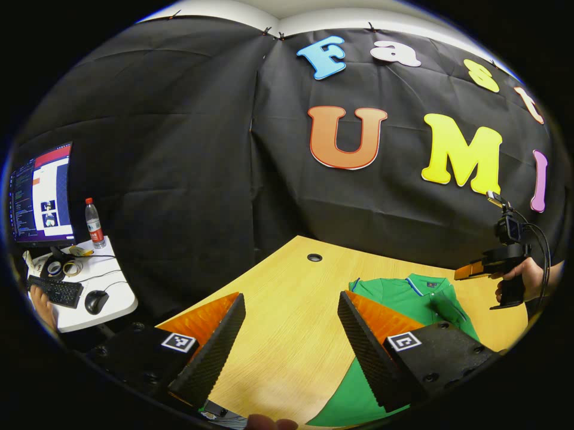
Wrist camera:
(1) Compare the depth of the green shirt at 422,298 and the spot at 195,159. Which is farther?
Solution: spot at 195,159
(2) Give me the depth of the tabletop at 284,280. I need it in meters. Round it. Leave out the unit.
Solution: 0.51
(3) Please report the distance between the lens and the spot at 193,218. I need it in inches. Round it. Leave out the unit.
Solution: 27
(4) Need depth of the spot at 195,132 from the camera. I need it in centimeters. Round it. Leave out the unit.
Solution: 58
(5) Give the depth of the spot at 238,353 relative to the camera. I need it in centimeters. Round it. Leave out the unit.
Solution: 24
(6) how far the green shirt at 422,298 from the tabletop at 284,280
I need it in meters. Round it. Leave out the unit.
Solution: 0.41
